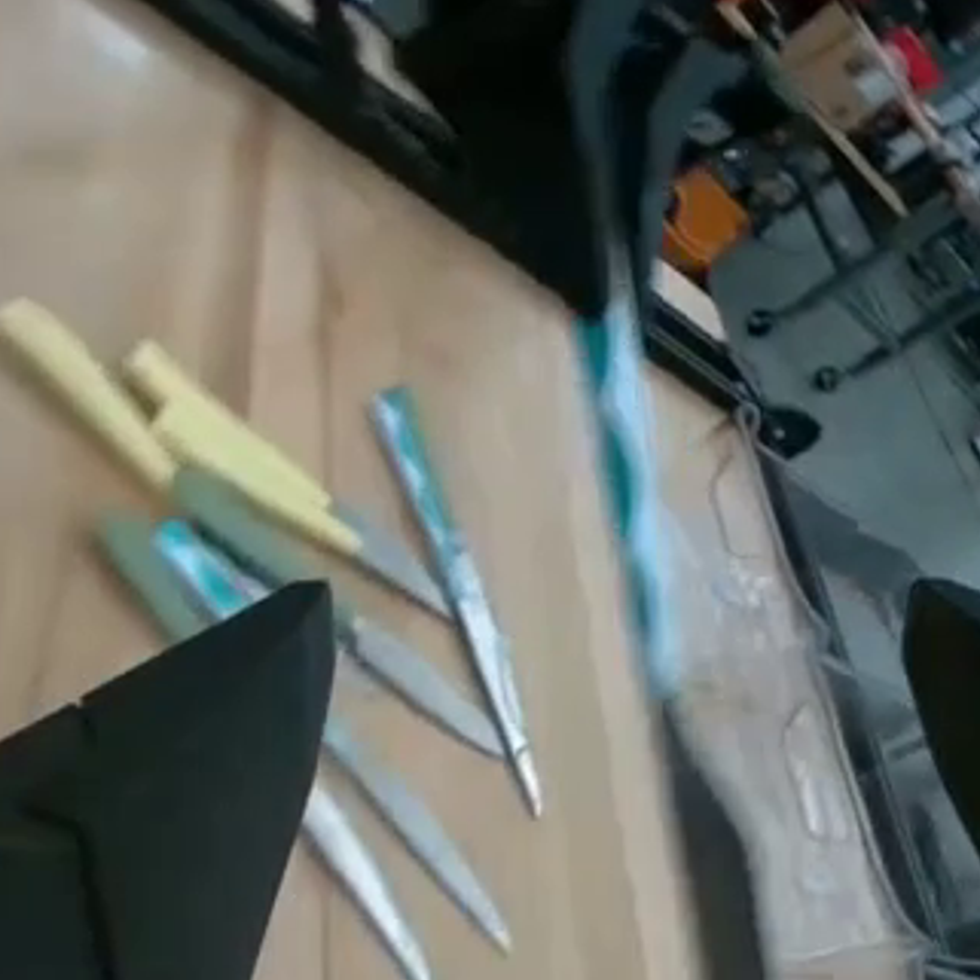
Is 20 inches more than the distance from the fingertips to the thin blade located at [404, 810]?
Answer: yes
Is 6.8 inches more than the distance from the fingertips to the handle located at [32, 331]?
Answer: no
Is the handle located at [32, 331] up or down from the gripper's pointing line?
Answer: down
